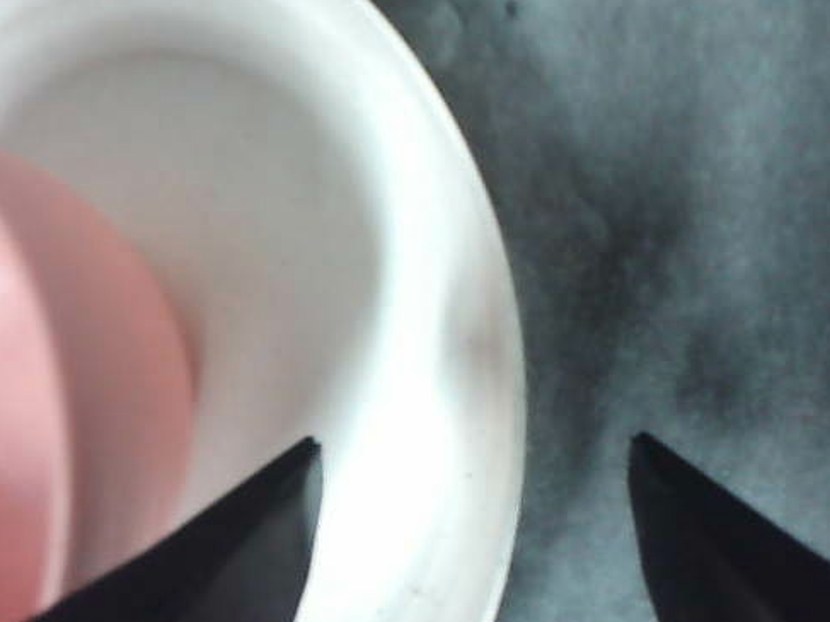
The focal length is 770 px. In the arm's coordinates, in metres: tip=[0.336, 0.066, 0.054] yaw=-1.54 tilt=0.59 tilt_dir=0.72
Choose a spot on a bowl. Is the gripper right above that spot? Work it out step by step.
Bowl: at (16, 435)
Going straight down, the gripper lands at: (502, 452)
Error right in the picture ≈ -0.124 m
Error up in the picture ≈ -0.005 m, ignoring height (the point only appears above the landing spot because of the viewpoint)
Picture right, in the arm's axes = (cos(yaw), sin(yaw)) = (cos(-1.54), sin(-1.54)) = (0.031, -1.000)
Picture up, in the arm's axes = (-sin(yaw), cos(yaw)) = (1.000, 0.031)
Move = error right × picture right + error up × picture up = -0.124 × (0.031, -1.000) + (-0.005) × (1.000, 0.031) = (-0.009, 0.124) m
New position = tip + move = (0.336, 0.066) + (-0.009, 0.124) = (0.327, 0.190) m
Length of the move = √((-0.009)² + 0.124²) = 0.124 m
Lined up (within 0.02 m)? 0.124 ≥ 0.02, so no
